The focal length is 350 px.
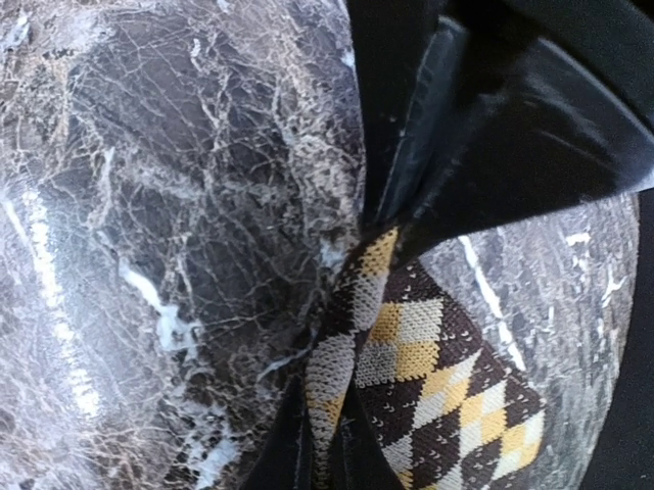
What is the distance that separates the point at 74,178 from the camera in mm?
83

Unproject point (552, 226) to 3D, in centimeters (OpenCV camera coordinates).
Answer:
(13.7, -1.0, 17.4)

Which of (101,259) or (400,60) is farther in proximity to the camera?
(101,259)

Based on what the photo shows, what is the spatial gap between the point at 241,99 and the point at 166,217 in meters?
0.05

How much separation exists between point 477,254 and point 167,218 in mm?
122

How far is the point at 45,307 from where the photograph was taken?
75 mm

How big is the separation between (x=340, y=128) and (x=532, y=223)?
0.12 meters

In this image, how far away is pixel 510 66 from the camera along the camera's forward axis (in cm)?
3.5

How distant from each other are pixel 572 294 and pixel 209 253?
0.20 meters

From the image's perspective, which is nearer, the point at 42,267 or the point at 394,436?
the point at 42,267

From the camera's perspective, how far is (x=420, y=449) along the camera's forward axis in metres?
0.10

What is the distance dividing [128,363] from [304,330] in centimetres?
5.3

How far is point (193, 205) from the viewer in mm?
97

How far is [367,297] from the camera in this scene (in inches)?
3.19

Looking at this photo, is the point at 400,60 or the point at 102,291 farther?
the point at 102,291

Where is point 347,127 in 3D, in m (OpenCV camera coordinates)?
(0.011, -0.043, 0.123)

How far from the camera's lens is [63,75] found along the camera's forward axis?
3.31 inches

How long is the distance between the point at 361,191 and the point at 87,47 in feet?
0.36

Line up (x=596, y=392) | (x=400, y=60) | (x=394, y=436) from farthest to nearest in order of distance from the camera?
(x=596, y=392), (x=394, y=436), (x=400, y=60)

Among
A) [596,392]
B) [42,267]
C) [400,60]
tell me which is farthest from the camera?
[596,392]

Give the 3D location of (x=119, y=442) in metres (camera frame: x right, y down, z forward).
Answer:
(-0.056, 0.056, 0.077)

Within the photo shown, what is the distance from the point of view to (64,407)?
0.07 meters

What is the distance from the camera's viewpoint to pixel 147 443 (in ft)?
0.26
